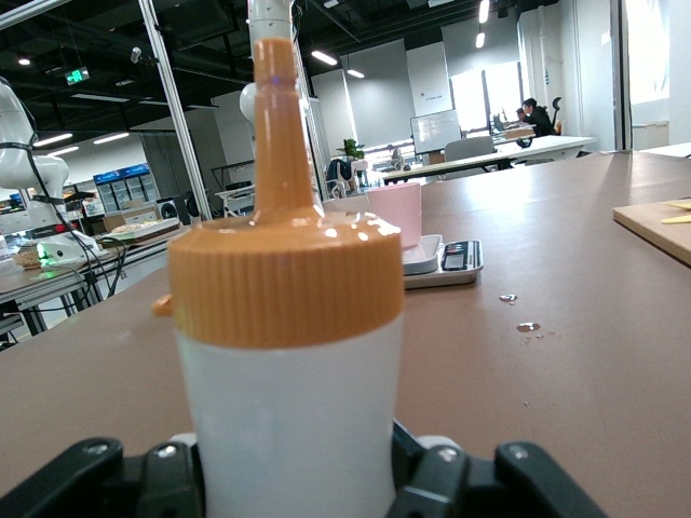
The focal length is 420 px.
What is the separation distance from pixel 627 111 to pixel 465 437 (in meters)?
1.602

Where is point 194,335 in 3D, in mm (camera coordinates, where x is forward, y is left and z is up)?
(79, 29, -14)

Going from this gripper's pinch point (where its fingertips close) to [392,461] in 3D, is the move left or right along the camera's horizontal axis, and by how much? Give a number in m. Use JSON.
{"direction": "right", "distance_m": 0.023}

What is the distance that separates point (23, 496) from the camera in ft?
0.269

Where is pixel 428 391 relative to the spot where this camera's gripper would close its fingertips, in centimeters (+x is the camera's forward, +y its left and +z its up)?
(13.6, -6.8, -3.4)

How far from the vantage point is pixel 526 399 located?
269mm

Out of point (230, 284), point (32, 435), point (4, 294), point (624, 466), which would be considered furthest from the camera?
point (4, 294)

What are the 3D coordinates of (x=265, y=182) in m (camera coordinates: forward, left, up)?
(0.088, 0.018, 0.016)

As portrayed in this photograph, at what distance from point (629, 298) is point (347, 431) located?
39.2cm

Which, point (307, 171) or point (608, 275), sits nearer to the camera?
point (307, 171)

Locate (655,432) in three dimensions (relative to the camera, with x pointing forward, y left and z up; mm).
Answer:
(221, -164, -92)

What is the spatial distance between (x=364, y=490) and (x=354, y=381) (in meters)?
0.028

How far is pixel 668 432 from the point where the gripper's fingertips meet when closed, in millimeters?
193

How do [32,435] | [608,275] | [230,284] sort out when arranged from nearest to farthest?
[230,284], [32,435], [608,275]

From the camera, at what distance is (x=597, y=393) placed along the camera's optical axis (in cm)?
26.2

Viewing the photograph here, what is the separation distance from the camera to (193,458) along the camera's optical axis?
10.5 centimetres

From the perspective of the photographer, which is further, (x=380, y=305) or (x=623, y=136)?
(x=623, y=136)

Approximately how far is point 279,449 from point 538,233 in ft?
2.155

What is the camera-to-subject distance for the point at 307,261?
0.240 ft

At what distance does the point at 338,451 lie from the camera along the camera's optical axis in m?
0.085

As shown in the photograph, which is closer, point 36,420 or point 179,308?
point 179,308

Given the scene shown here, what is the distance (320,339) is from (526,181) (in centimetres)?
130.4

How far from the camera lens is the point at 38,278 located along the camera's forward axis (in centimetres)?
129.8

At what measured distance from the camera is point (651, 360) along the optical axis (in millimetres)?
283

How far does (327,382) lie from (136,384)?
1.304ft

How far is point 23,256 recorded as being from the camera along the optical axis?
1594mm

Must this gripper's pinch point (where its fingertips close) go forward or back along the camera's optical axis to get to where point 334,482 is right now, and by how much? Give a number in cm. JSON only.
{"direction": "back", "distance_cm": 7.8}
